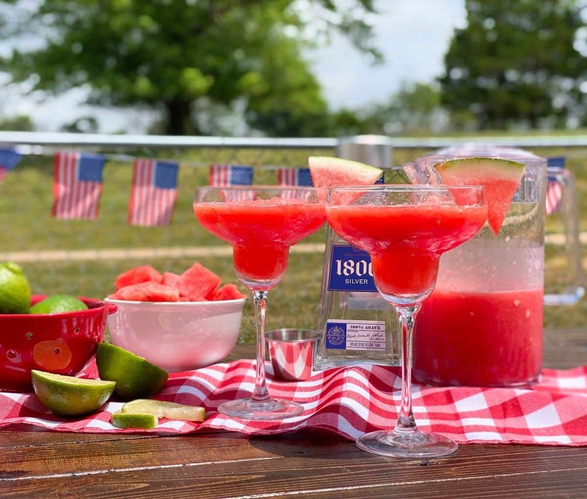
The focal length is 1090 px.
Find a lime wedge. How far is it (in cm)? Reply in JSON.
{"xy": [165, 410], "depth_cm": 86.7}
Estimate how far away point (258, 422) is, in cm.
85.1
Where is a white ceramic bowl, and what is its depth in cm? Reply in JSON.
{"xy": [176, 331], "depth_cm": 95.6}
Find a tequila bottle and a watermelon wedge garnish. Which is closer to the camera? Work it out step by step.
Tequila bottle: pixel (352, 311), depth ~ 96.1 cm
Watermelon wedge garnish: pixel (487, 178), depth ~ 87.1 cm
Comparison: 87.1 < 96.1
Closer to the camera: watermelon wedge garnish
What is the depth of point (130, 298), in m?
0.956
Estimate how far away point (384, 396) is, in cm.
89.2
